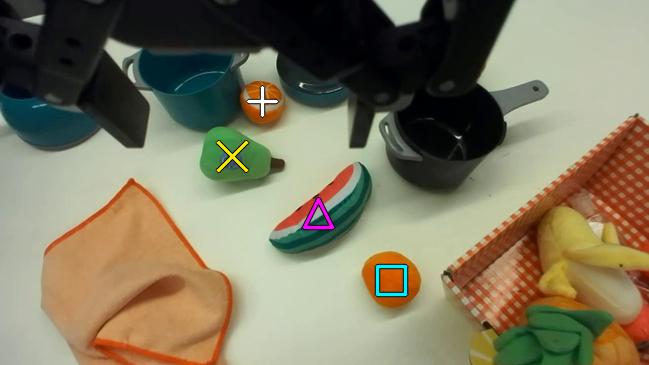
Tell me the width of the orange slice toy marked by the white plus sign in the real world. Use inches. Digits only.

2.1

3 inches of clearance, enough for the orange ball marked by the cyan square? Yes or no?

yes

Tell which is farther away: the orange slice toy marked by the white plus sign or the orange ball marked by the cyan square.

orange slice toy

